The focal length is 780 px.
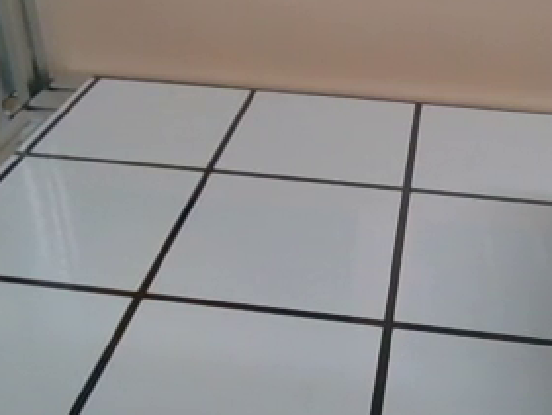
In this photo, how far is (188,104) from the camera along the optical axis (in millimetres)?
461

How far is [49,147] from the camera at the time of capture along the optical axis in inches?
16.54

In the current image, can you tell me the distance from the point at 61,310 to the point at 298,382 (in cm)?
10.1

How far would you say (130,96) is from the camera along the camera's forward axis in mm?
470

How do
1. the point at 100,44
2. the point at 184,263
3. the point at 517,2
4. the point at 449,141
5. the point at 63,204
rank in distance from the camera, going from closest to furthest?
the point at 184,263, the point at 63,204, the point at 449,141, the point at 517,2, the point at 100,44

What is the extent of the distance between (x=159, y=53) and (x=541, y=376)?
1.134 ft

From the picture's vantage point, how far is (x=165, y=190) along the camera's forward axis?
0.380m

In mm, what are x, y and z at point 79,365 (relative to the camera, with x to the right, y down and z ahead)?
(-70, 57, 280)

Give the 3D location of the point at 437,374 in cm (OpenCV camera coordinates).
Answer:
(5.7, 6.0, 27.0)

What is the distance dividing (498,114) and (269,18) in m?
0.155

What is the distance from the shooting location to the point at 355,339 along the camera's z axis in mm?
287

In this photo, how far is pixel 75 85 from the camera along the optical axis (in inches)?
20.64

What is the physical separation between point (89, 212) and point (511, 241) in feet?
0.633

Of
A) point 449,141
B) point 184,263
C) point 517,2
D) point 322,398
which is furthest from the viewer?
point 517,2

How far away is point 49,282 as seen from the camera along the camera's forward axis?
0.321 m

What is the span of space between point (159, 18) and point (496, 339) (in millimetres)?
323

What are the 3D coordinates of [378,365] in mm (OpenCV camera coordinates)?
(37, 57, 275)

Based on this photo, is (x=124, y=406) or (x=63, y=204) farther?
(x=63, y=204)

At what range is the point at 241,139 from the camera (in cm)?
42.2

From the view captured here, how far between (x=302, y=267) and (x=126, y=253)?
0.076 metres

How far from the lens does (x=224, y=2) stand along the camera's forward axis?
0.494 meters

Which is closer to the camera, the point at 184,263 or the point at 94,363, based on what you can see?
the point at 94,363

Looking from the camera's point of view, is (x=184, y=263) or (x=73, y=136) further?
(x=73, y=136)
